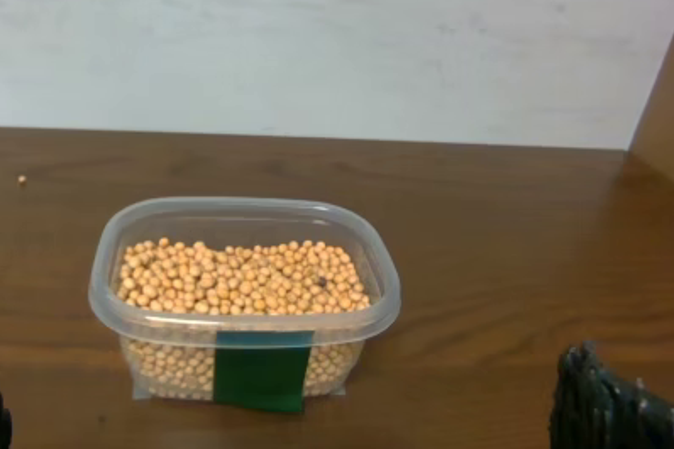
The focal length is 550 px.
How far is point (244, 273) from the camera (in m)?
0.311
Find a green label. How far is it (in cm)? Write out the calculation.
Location: (258, 370)
Opposite edges: (216, 366), (304, 372)
Span in pixels = √((304 - 216)² + (372 - 366)²) = 88 px
Real span ≈ 4.3 cm
Depth = focal length · real span / span in pixels = 550 · 4.3 / 88 = 26.9 cm
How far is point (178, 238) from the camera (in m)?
0.330
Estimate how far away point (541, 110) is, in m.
0.641
